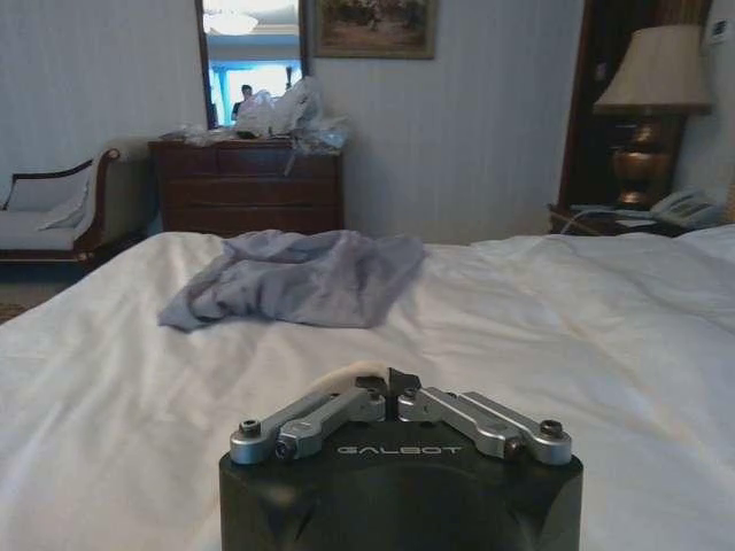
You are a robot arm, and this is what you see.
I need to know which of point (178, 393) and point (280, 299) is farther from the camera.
Point (280, 299).
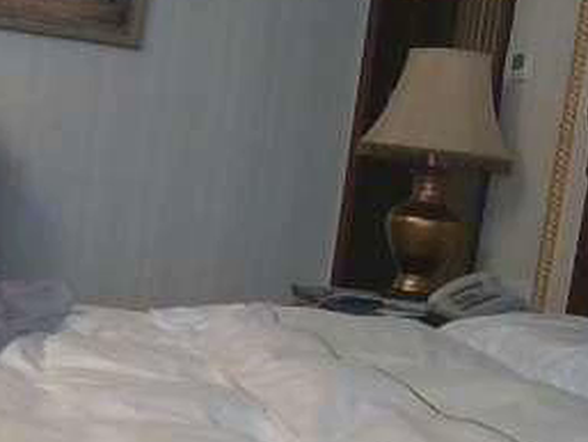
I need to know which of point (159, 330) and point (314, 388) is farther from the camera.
Point (159, 330).
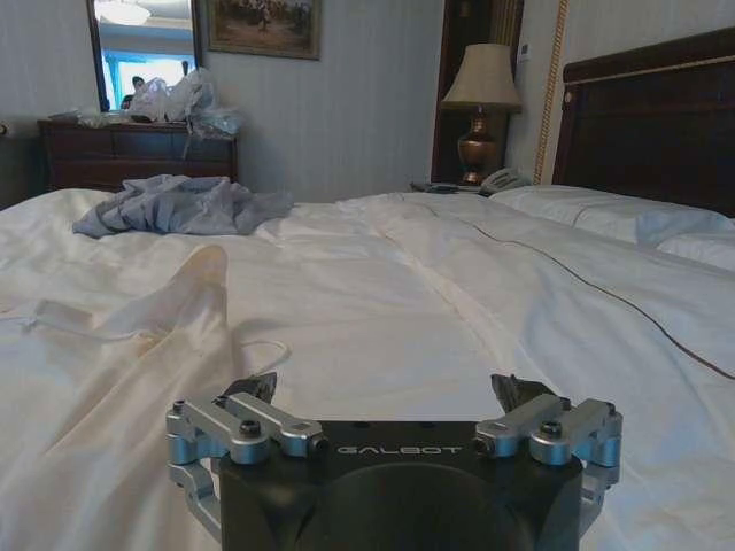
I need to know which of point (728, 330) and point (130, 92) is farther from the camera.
Point (130, 92).
